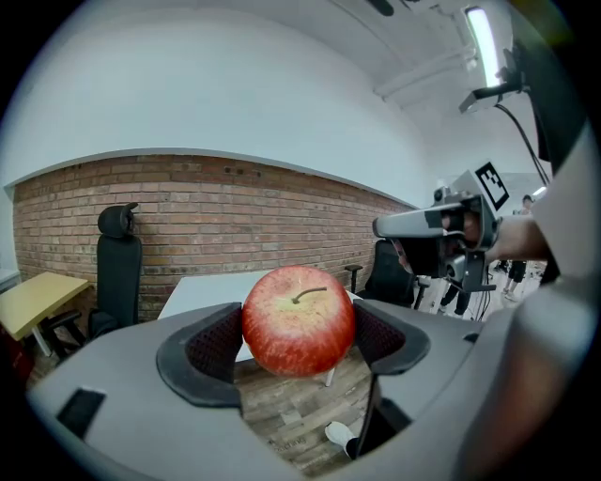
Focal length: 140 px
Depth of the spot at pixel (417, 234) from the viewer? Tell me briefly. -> 121 mm.
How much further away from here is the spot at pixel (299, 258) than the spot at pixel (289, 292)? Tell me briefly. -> Estimated 939 mm.
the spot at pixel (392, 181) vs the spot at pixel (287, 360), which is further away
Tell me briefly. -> the spot at pixel (392, 181)
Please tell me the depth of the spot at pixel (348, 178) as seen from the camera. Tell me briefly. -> Roughly 1029 mm from the viewpoint.
